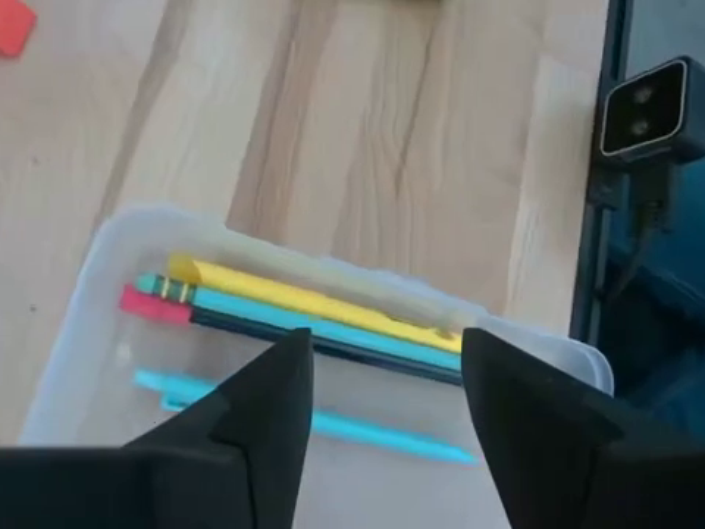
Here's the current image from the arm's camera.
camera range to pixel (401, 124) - 23cm
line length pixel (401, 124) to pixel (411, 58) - 4cm
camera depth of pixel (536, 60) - 27cm
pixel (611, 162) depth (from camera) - 26cm
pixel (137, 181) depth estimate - 19cm
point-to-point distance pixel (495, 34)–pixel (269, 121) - 14cm
